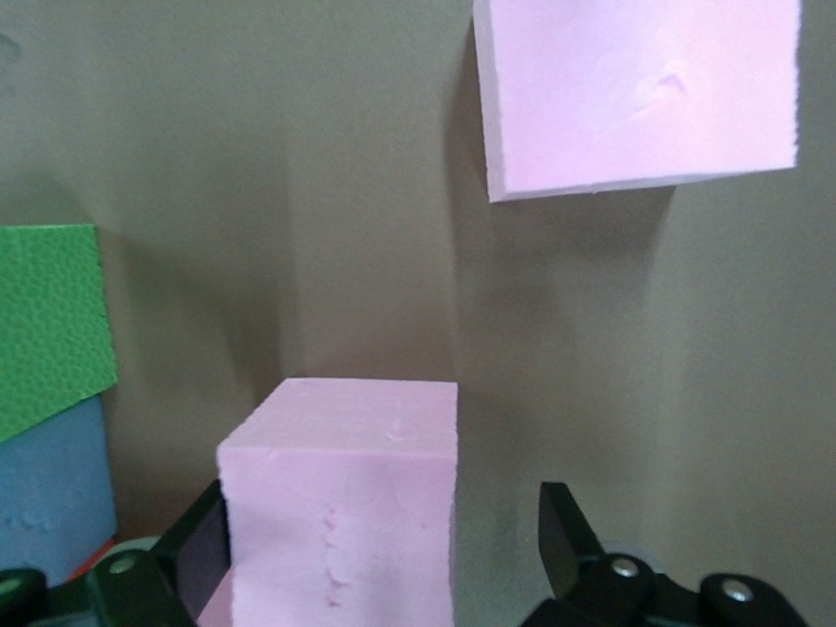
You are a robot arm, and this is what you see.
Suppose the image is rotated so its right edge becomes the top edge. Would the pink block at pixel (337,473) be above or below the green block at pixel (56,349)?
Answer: Above.
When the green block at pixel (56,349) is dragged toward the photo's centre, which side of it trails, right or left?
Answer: Left.
